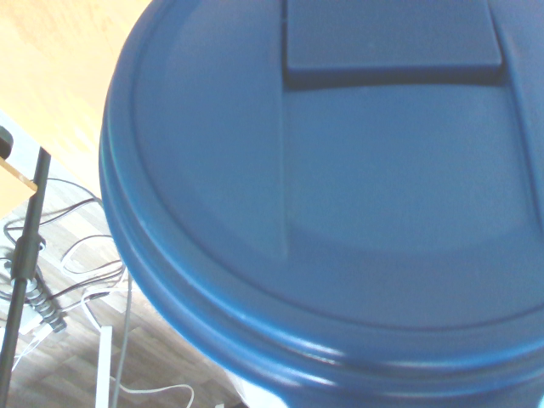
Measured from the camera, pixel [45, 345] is 5.2 ft away.
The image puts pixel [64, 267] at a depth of 4.4 ft.
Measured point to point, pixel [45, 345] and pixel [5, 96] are 4.8 ft apart.
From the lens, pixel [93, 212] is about 4.1 ft away.
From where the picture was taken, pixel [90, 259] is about 4.5 ft away.
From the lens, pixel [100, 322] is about 5.1 ft away.
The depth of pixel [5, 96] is 1.1 ft.
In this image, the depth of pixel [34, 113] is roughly 1.1 ft.
